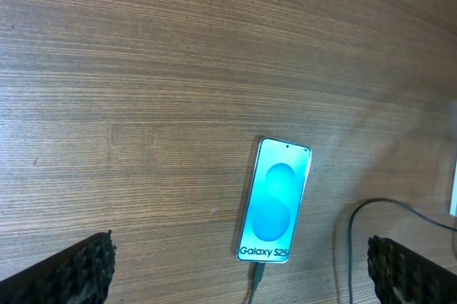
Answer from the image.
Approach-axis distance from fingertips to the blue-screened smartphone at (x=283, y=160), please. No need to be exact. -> 22 centimeters
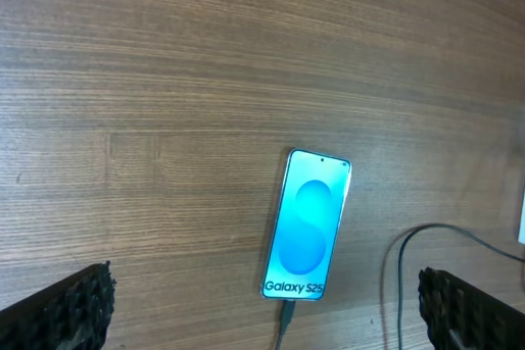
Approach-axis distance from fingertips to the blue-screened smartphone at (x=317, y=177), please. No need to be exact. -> 22 centimeters
